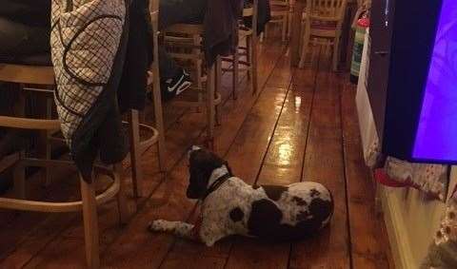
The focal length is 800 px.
From the viewpoint of this photo, the sneaker is 4.4 m away.
Measured from the camera, pixel [27, 4] is 3.1 m away.
Checking pixel [217, 229] against pixel [423, 79], the farther from the camera turns out to be pixel [217, 229].
Along the camera's viewing axis, the chair leg @ [135, 153] is 3.7 m out.
The camera's distance to the black and white dog comes out to 3.4 m.
The distance separating the chair leg @ [135, 153] and the sneaker @ [175, 86] is roughly 0.7 m.
